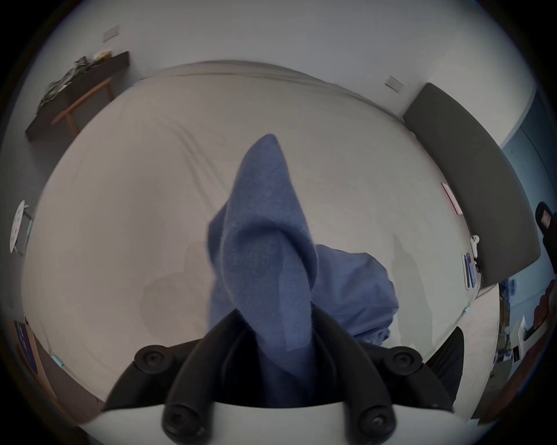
Input: Which object has the greater depth, point <146, 224> or point <158, 333>?
Output: point <146, 224>
Input: So how far away from us is point <157, 188> in this picture in cm?
Output: around 23.0 centimetres
Input: 82 centimetres: is point <307, 121> farther than that from the camera?
Output: no
Input: nearer the camera? point <217, 133> or point <206, 357>
Output: point <206, 357>
Input: I want to know how far point <333, 103> is from the camera. Use cm.
Output: around 60.0 centimetres
